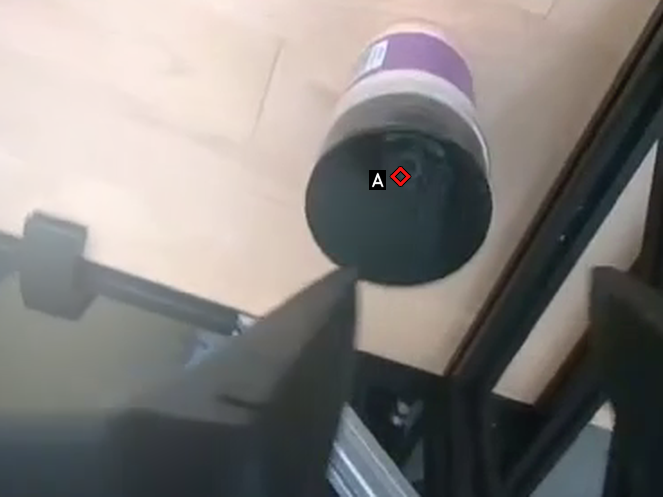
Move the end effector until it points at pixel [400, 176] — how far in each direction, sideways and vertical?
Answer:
1.5 cm left, 1.1 cm up
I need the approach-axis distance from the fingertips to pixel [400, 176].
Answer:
3.2 cm
